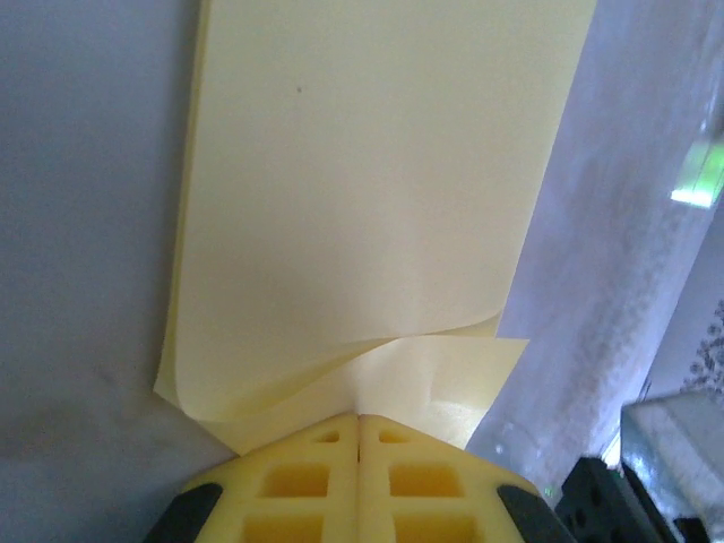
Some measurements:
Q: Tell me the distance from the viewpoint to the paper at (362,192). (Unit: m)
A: 0.073 m.
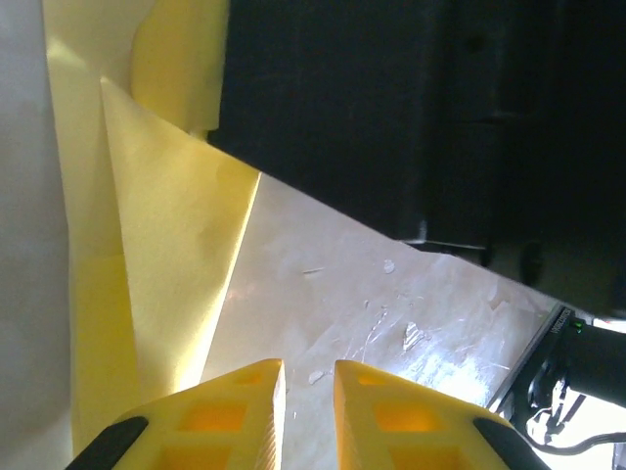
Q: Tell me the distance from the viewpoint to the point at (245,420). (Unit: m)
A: 0.064 m.
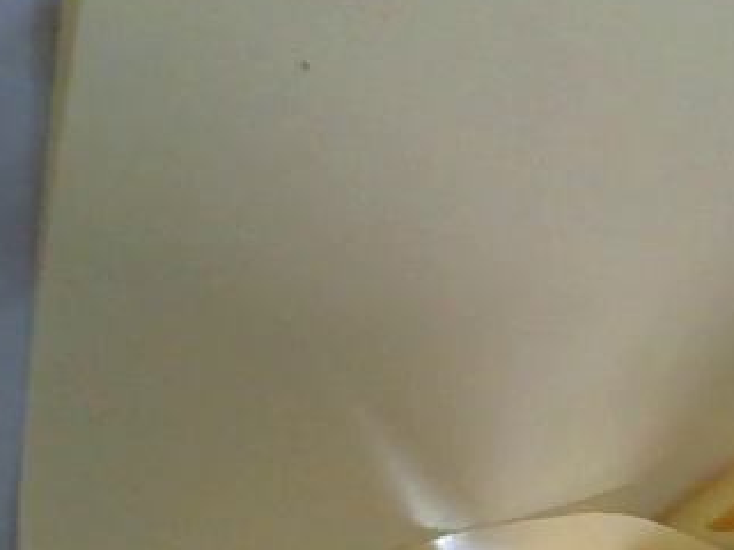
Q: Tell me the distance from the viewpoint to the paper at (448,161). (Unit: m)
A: 0.074 m.
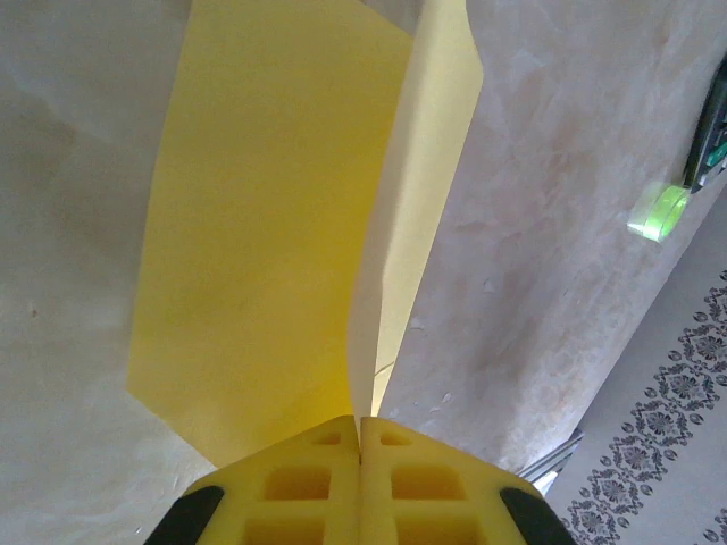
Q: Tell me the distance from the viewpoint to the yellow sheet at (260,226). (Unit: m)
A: 0.113 m.
